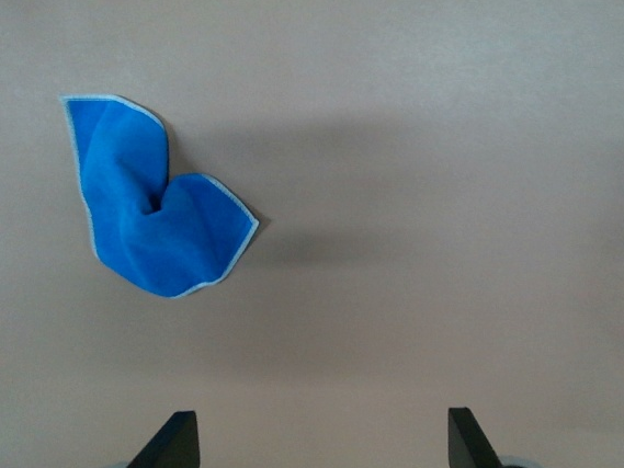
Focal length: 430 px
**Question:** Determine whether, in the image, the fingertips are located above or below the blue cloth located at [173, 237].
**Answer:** Below.

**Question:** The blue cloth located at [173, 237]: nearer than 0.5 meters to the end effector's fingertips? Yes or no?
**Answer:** Yes.

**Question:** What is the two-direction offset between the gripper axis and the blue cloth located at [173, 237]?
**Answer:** Left 0.166 meters, then up 0.052 meters.

